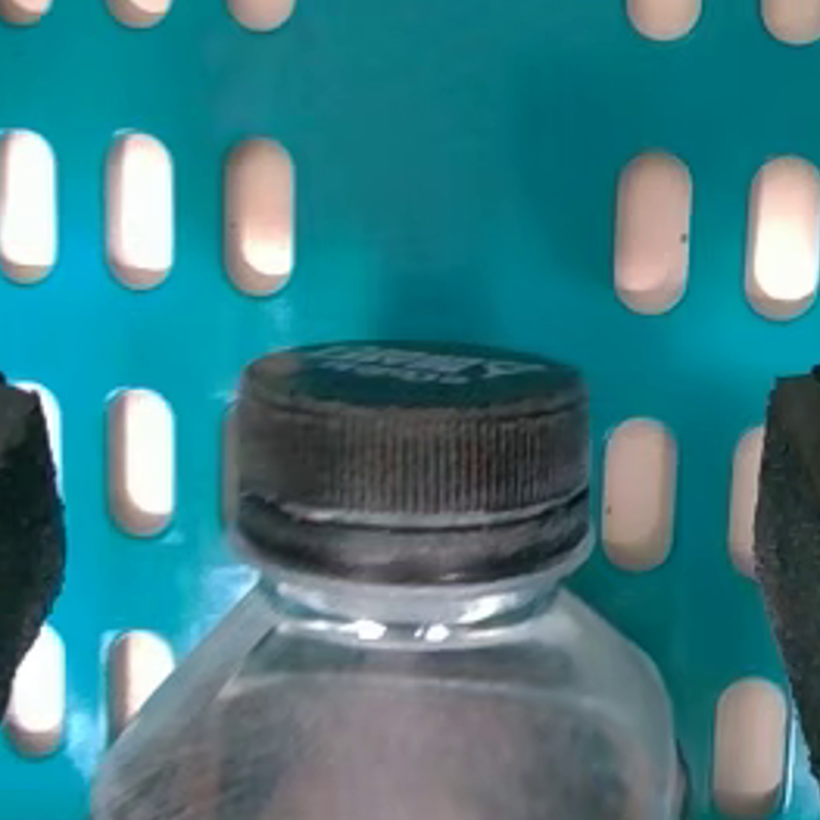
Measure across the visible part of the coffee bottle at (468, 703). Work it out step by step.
Real size: about 6.0 cm
Endpoints: (144, 703), (668, 703)
Apparent size = 668 - 144 = 524 px
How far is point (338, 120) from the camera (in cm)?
16.9
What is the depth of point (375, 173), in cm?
17.0
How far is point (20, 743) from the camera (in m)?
0.188
